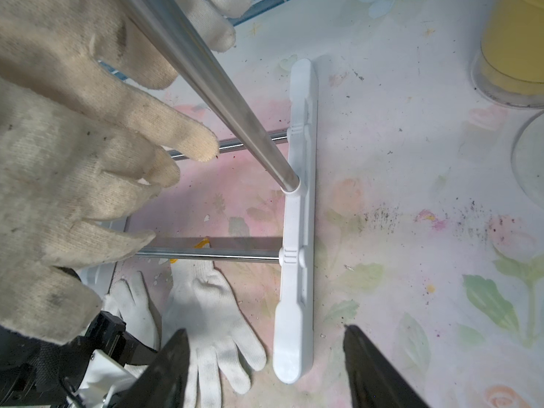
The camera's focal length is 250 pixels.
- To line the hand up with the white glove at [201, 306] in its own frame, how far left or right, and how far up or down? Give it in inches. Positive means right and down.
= -3, 8
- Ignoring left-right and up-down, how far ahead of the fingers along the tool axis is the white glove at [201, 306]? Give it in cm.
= 18
